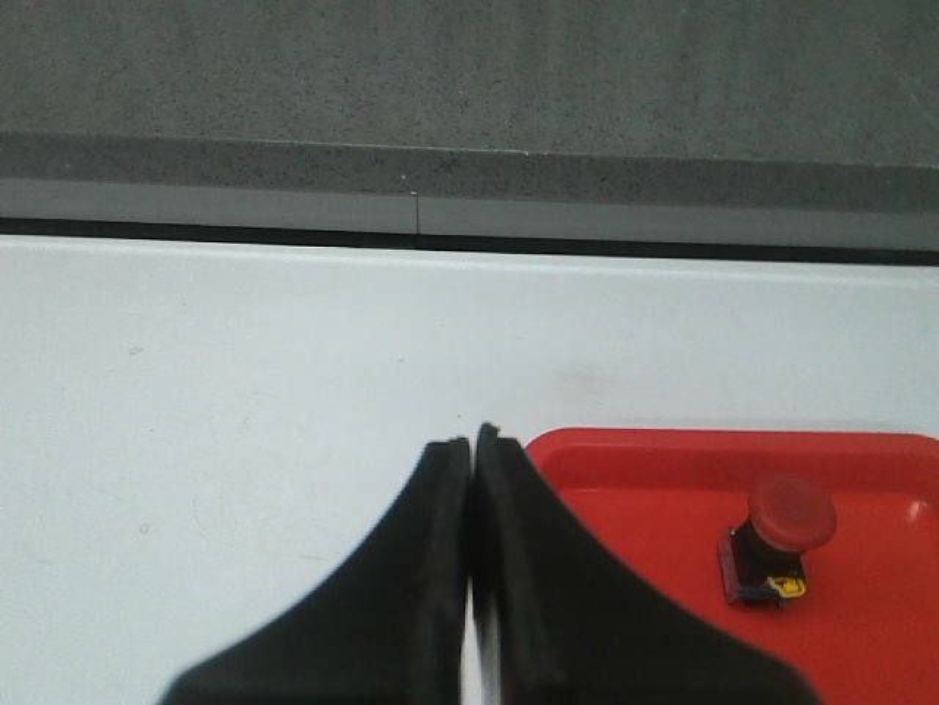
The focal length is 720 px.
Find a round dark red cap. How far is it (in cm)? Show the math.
Location: (794, 517)
Endpoints: (750, 513), (835, 513)
Size in pixels = 835 - 750 = 85 px
True size ≈ 3.7 cm
Distance = focal length * true size / size in pixels = 720 * 3.7 / 85 = 31.3 cm
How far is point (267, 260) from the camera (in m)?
0.564
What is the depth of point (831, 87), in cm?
56.7
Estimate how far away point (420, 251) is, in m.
0.574
